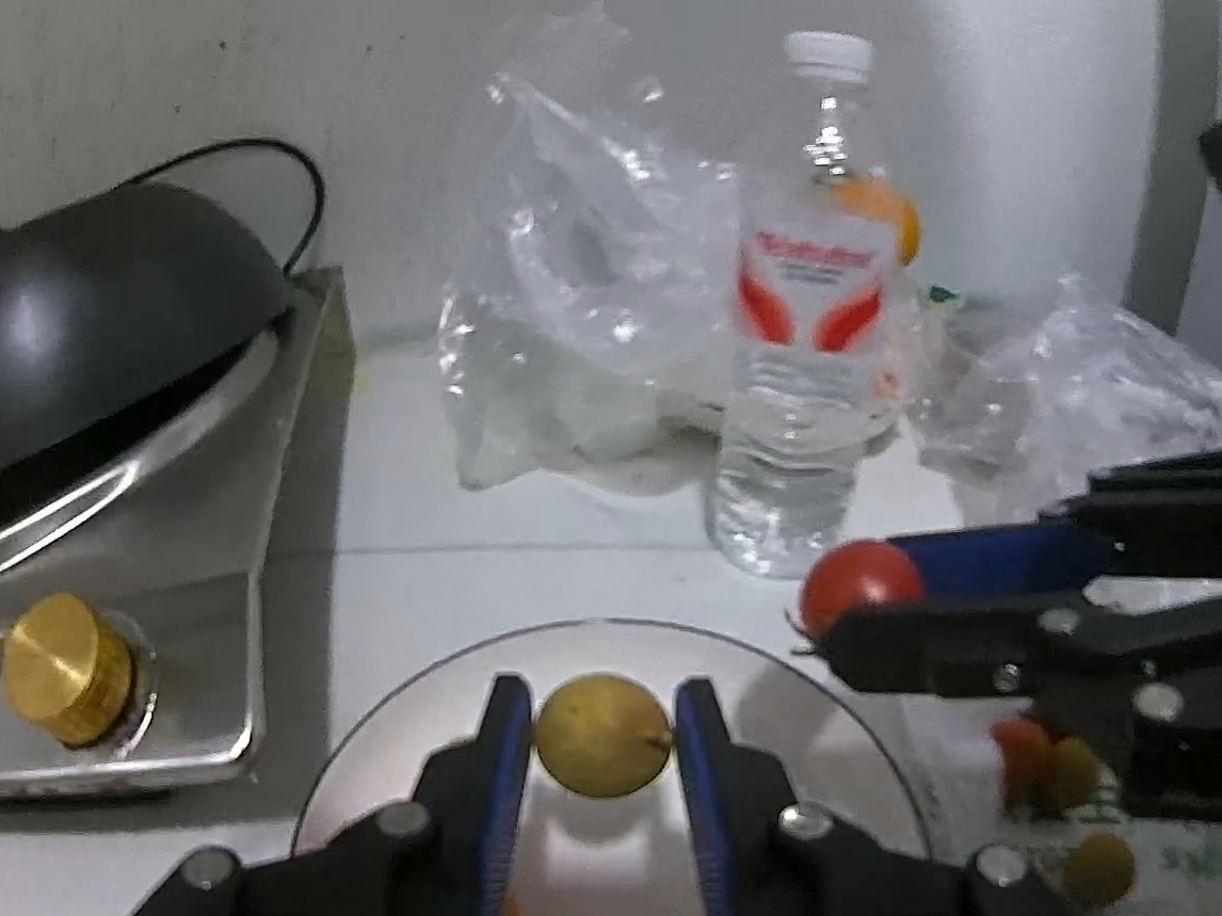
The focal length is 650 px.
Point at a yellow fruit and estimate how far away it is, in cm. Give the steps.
Location: (605, 739)
Opposite edges: (574, 679), (631, 793)
Size in the image = √((631 − 574)² + (793 − 679)²) = 127 px
Actual size ≈ 2.4 cm
Distance = focal length × actual size / size in the image = 650 × 2.4 / 127 = 12.3 cm
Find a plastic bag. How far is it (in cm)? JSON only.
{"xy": [593, 238], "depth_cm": 25.6}
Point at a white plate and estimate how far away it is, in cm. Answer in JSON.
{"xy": [605, 879], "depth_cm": 17.3}
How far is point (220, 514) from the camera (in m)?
0.196
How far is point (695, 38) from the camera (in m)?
0.414
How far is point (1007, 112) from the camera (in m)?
0.481
